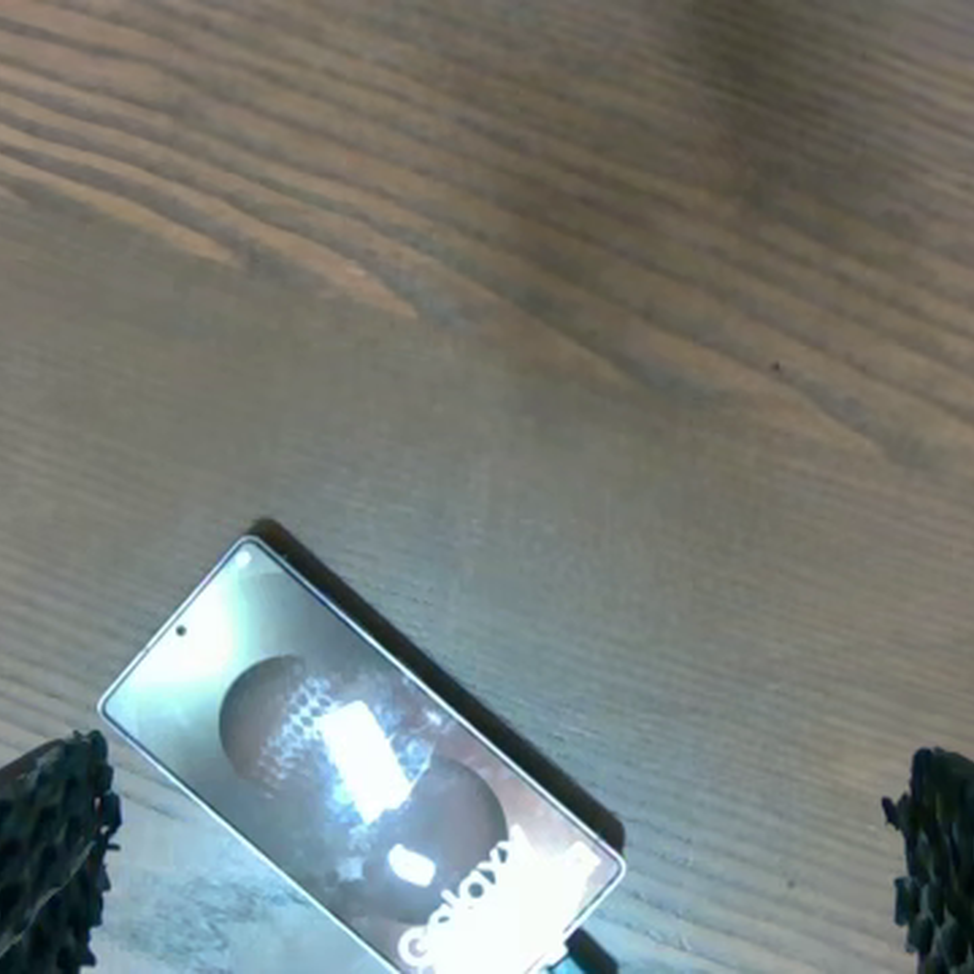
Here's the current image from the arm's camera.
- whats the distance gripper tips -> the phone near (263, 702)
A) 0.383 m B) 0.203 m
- B
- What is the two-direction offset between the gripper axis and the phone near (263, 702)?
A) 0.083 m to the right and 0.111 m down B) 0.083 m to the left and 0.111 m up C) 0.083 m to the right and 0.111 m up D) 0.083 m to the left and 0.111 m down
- D
